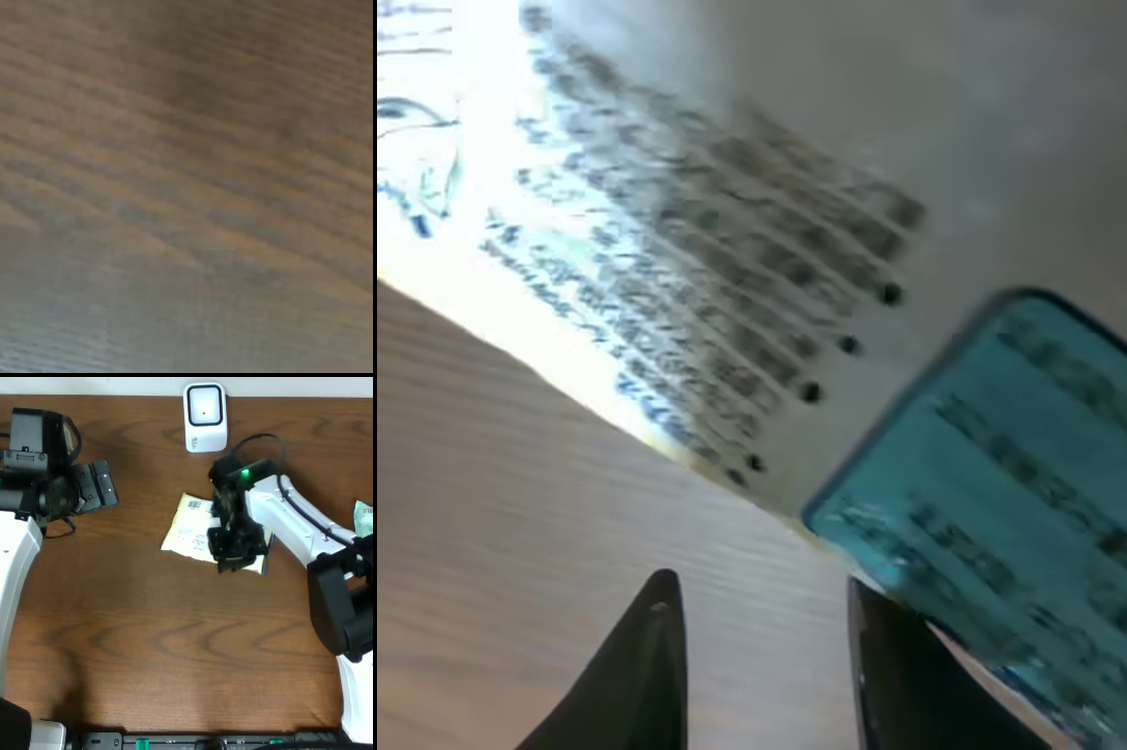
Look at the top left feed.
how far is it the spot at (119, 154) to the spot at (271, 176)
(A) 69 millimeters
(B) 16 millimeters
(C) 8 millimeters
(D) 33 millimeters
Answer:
A
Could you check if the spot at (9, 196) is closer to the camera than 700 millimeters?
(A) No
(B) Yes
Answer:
B
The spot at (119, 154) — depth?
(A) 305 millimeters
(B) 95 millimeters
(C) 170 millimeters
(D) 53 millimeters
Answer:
A
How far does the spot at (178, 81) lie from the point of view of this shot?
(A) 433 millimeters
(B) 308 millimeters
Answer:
B
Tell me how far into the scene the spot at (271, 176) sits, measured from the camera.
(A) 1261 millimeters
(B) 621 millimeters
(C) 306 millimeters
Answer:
C
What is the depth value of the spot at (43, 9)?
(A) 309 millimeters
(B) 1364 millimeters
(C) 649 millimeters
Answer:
A
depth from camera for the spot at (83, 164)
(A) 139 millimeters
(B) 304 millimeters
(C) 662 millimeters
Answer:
B
